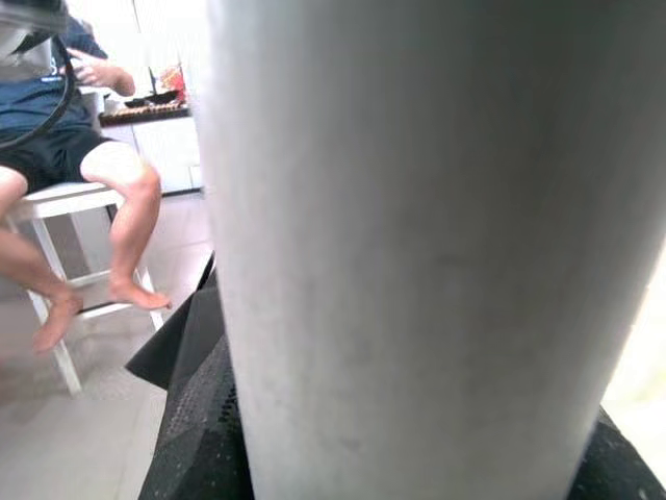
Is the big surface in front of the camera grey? Yes, the big surface up close is grey.
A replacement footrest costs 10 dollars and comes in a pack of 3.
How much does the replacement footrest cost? 10 dollars
The white stool at pixel [48, 198] to the spot at [365, 279], how far? Give it in cm. 126.7 cm
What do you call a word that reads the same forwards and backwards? A palindrome
So how far away from us is the leg at pixel [415, 239] in this picture? Give it in cm. 4.5 cm
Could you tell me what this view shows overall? A large, smooth grey surface fills most of the view, with dark material below it. On the left, a barefoot person in dark shorts sits on a white stool on a pale floor. A counter with some items on it is visible behind them.
From where this photo was taken, how far away is the white stool at pixel [48, 198]? Give it in cm. 107.6 cm
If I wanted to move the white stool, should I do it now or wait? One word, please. Wait
